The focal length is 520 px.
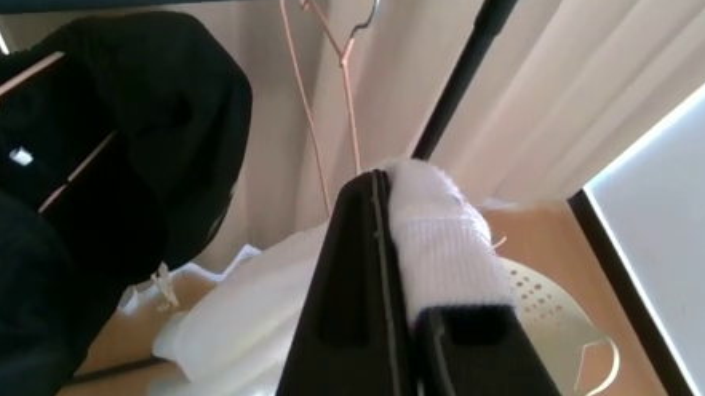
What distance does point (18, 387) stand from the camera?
1.524 ft

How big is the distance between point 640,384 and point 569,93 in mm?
943

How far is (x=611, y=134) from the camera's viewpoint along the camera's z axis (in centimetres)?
140.6

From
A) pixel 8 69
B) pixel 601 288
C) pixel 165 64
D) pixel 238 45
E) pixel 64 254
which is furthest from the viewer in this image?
pixel 601 288

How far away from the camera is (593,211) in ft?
5.61

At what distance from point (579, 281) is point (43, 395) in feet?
5.05

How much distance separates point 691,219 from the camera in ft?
4.53

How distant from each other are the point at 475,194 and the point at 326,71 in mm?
849

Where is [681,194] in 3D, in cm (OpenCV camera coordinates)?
(87.3, -1.1, 139.4)

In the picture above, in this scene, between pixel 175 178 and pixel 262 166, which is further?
pixel 262 166

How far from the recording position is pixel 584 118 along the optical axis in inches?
50.41

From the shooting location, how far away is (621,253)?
162.8 centimetres

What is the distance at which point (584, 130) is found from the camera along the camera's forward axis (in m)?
1.34

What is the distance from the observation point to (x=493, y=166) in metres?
1.39

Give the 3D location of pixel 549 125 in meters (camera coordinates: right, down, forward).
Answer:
(0.466, -0.174, 1.257)

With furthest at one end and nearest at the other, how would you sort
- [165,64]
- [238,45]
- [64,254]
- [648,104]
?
[648,104] → [238,45] → [165,64] → [64,254]

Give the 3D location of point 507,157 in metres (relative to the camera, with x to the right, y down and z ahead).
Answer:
(0.398, -0.106, 1.361)

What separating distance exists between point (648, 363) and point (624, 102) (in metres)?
0.83

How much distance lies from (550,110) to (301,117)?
602 millimetres

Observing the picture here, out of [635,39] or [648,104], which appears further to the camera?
[648,104]

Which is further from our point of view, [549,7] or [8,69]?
[549,7]

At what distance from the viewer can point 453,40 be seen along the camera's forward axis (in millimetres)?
874

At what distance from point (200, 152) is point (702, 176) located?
1.27m
